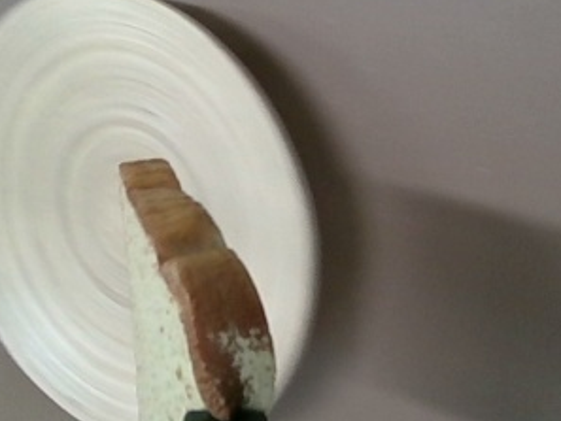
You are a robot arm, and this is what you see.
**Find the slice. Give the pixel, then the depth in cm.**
186,299, 15.7 centimeters

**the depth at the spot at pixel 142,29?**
Roughly 41.4 centimeters.

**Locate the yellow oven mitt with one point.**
Can't see any yellow oven mitt.

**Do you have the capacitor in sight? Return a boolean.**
False

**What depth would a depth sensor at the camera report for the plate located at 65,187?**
Roughly 50.2 centimeters.

